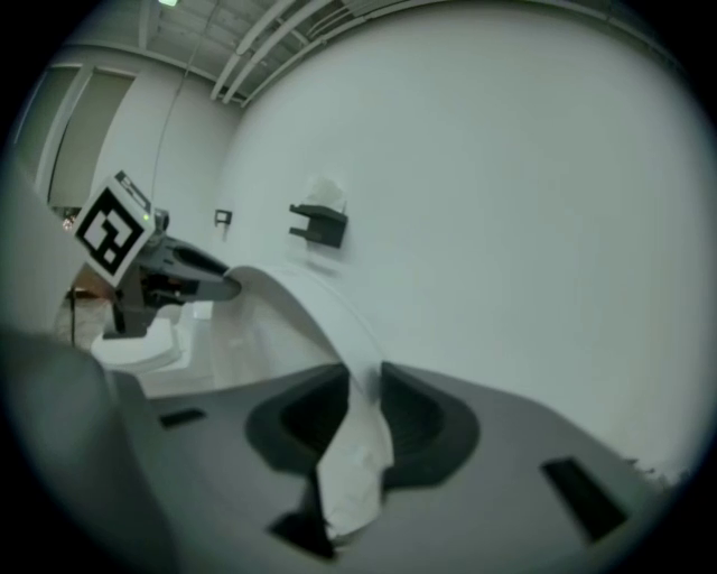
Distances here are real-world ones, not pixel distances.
**Determine the distance from the point at (275, 132) to the point at (372, 292).**
I get 113.2 cm.

**From this vantage point, how far off is the point at (372, 292)?**
Somewhere near 43.5 cm.

**What's the z-distance of the point at (447, 192) from the camera?**
It's roughly 33.1 cm from the lens.

**Check: the point at (471, 306) nearer than 46 cm to camera? Yes or no?**
yes

**What's the depth to the point at (472, 224)?**
Roughly 30.8 cm.

**how far the point at (447, 192) from the point at (471, 306)**
About 25.5 cm.

**Depth estimate for the point at (275, 132), please.**
Approximately 76.0 cm.

